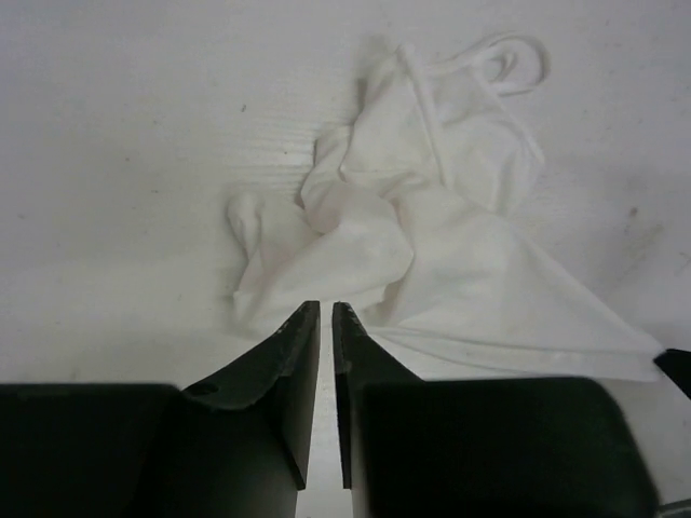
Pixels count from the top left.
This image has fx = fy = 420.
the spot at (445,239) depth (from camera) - 0.305 meters
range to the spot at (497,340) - 0.330 meters
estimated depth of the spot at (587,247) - 0.349 meters
